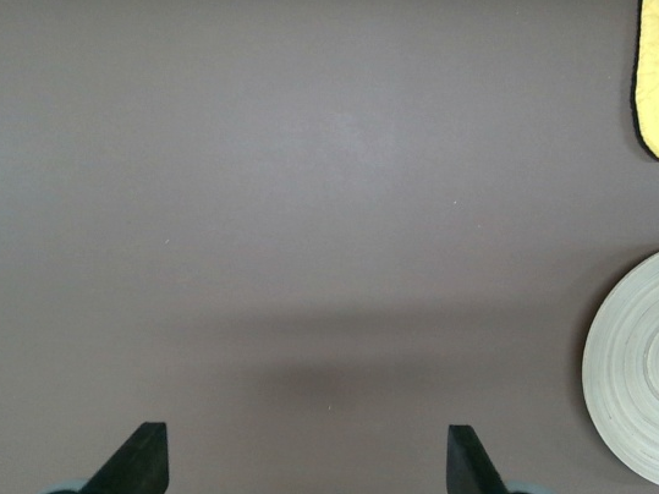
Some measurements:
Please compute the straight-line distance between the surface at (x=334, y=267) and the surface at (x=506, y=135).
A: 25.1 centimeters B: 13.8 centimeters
A
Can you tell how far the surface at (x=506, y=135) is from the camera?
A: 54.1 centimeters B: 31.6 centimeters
A
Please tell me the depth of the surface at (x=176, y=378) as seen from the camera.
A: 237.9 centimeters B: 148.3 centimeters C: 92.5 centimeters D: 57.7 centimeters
D
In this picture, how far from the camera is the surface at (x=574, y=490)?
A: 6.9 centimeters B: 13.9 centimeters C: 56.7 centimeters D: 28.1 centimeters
C
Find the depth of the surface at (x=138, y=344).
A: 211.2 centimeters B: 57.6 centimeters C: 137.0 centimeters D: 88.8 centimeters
B
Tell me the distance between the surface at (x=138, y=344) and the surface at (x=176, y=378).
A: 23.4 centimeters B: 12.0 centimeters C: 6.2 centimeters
C
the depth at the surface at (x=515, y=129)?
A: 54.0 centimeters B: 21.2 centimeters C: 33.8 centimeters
A
